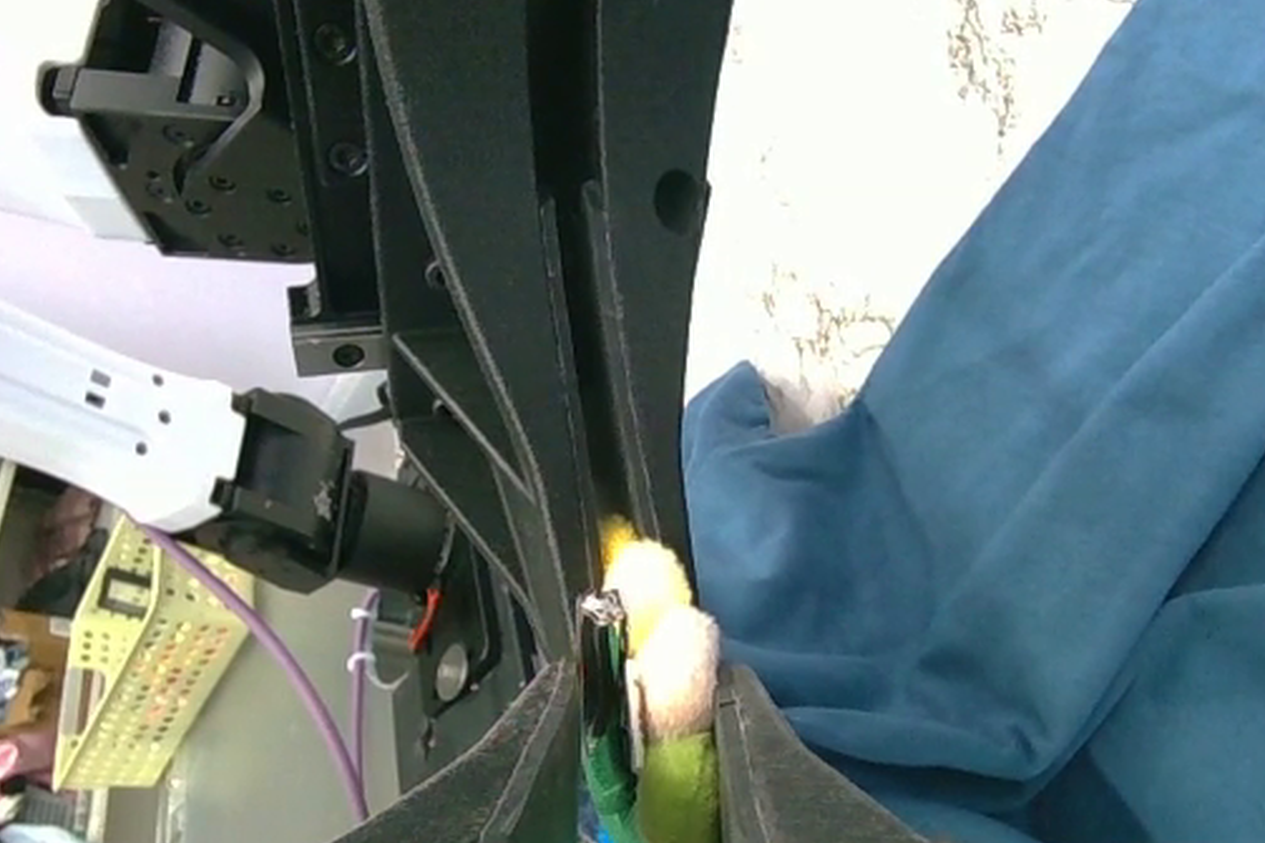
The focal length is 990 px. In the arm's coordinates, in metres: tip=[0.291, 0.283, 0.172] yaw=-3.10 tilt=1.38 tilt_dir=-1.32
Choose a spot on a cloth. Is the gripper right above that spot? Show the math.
Cloth: at (1127, 572)
Where the gripper would land: (1126, 801)
Error right in the image ~ 0.020 m
Error up in the image ~ 0.050 m
Image right, in the arm's axes = (cos(yaw), sin(yaw)) = (cos(-3.10), sin(-3.10)) = (-0.999, -0.042)
Image up, in the arm's axes = (-sin(yaw), cos(yaw)) = (0.042, -0.999)
Move = error right * image right + error up * image up = 0.020 * (-0.999, -0.042) + 0.050 * (0.042, -0.999) = (-0.018, -0.051) m
Goal = tip + move = (0.291, 0.283) + (-0.018, -0.051) = (0.273, 0.232) m
Length of the move = sqrt((-0.018)**2 + (-0.051)**2) = 0.054 m
Lined up (within 0.02 m)? 0.054 >= 0.02, so no
